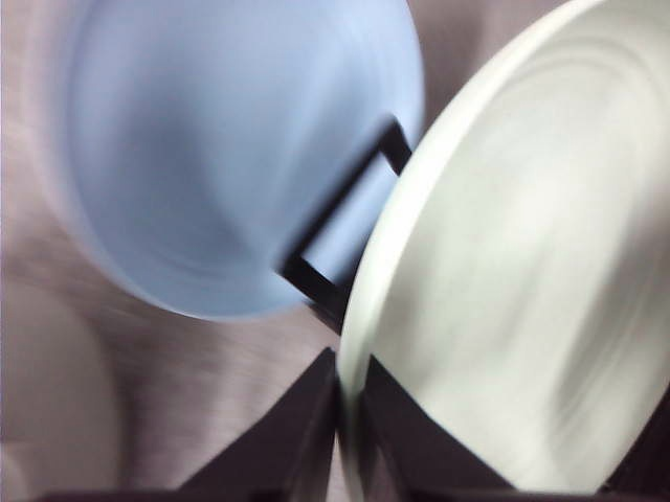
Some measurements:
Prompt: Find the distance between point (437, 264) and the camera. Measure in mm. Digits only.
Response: 140

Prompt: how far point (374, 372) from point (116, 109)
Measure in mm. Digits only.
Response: 169

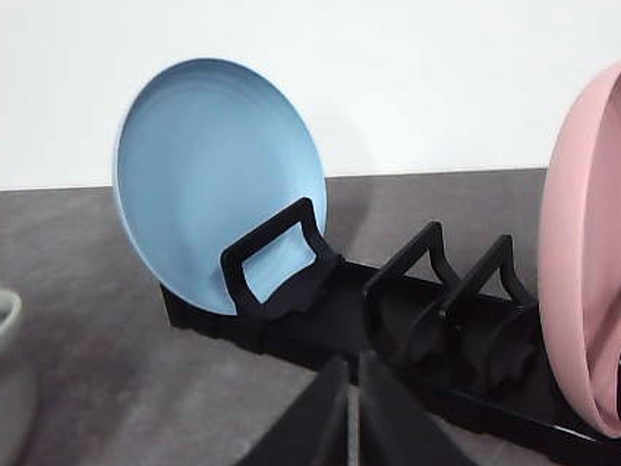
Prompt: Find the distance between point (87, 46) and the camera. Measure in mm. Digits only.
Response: 773

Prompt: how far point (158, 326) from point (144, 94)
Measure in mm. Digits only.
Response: 188

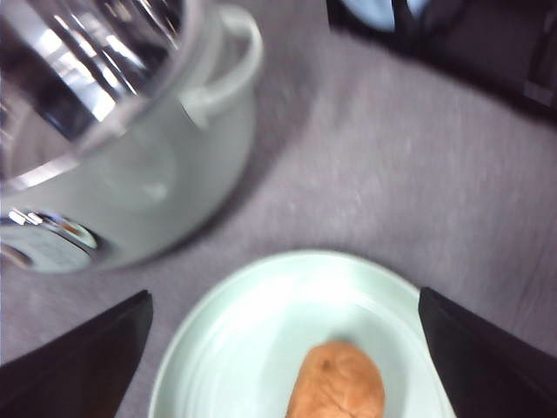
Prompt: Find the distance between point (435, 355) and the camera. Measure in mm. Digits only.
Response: 109

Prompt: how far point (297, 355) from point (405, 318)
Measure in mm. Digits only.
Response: 77

